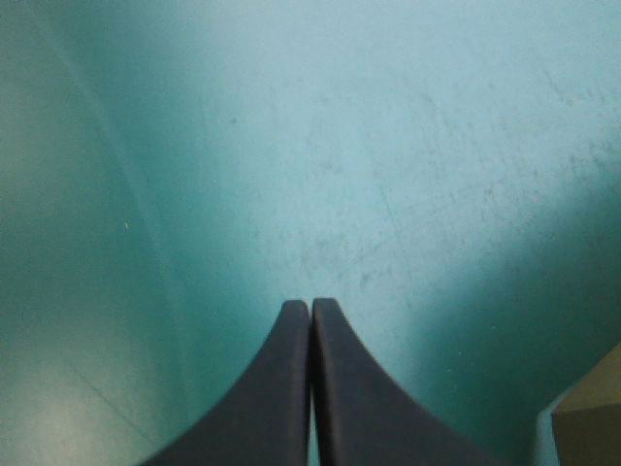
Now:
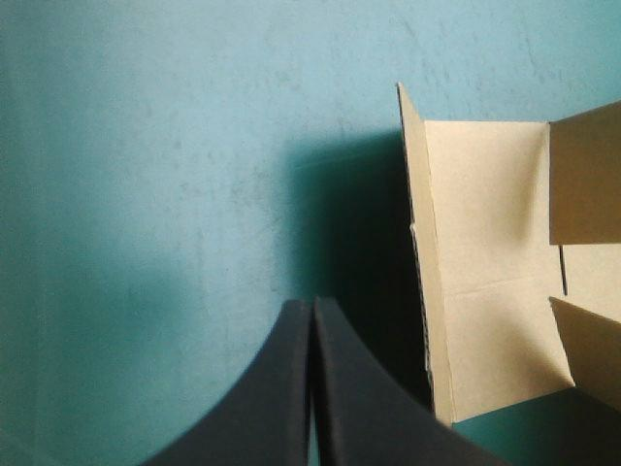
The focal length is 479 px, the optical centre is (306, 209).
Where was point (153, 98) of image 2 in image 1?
[232, 204]
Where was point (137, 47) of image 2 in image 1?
[215, 170]
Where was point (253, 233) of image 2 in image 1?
[323, 291]
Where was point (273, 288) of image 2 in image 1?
hidden
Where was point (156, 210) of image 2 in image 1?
[247, 286]
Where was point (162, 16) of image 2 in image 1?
[229, 143]
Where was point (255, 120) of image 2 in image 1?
[310, 202]
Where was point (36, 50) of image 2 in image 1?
[151, 191]
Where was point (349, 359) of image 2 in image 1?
on the gripper
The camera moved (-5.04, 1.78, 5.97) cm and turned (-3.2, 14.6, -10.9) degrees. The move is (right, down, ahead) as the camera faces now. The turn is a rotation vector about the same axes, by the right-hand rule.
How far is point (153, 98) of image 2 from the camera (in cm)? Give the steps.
In image 1: (232, 204)
Lens distortion: small
Corrected for the turn = (232, 204) rotated by (3.2, -14.6, 10.9) degrees = (104, 149)
Parallax in y = 149 - 98 = 51 px
Pixels from centre = 149 - 209 = -60 px
Depth = (focal length * move down - pixels from centre * move ahead) / parallax = (479 * 1.78 - (-60) * 5.97) / 51 = (852.62 - (-358.2)) / 51 = 1210.82 / 51 = 23.7 cm
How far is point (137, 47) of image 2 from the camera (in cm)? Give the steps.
In image 1: (215, 170)
Lens distortion: small
Corrected for the turn = (215, 170) rotated by (3.2, -14.6, 10.9) degrees = (92, 108)
Parallax in y = 108 - 47 = 61 px
Pixels from centre = 108 - 209 = -101 px
Depth = (focal length * move down - pixels from centre * move ahead) / parallax = (479 * 1.78 - (-101) * 5.97) / 61 = (852.62 - (-602.97)) / 61 = 1455.59 / 61 = 23.9 cm
